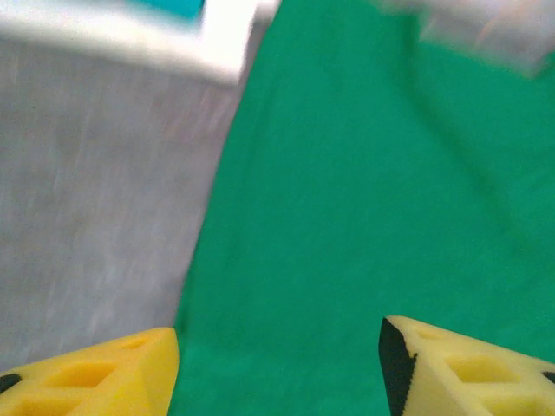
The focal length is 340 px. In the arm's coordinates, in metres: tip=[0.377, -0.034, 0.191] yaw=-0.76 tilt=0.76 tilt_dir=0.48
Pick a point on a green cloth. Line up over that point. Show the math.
Green cloth: at (384, 185)
Going straight down, the gripper lands at: (213, 313)
Offset right in the picture ≈ 0.146 m
Offset up in the picture ≈ 0.107 m
Picture right, in the arm's axes = (cos(yaw), sin(yaw)) = (cos(-0.76), sin(-0.76)) = (0.725, -0.689)
Picture up, in the arm's axes = (-sin(yaw), cos(yaw)) = (0.689, 0.725)
Move = offset right × picture right + offset up × picture up = 0.146 × (0.725, -0.689) + 0.107 × (0.689, 0.725) = (0.180, -0.023) m
New position = tip + move = (0.377, -0.034) + (0.180, -0.023) = (0.557, -0.057) m
Distance to move = √(0.180² + (-0.023)²) = 0.181 m
Already lined up (within 0.02 m)? 0.181 ≥ 0.02, so no
